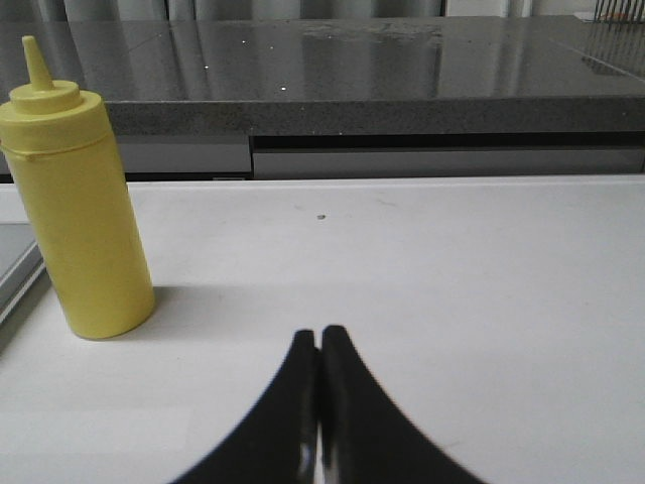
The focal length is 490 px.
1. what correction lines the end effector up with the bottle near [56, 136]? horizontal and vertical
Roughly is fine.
For the TCP to aim directly at the bottle near [56, 136], the required in-plane correction is 0.15 meters to the left and 0.02 meters up.
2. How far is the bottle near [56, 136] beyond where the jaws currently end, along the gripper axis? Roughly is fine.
Projected onto the approach axis, the distance from the fingertips to the bottle near [56, 136] comes to 0.18 meters.
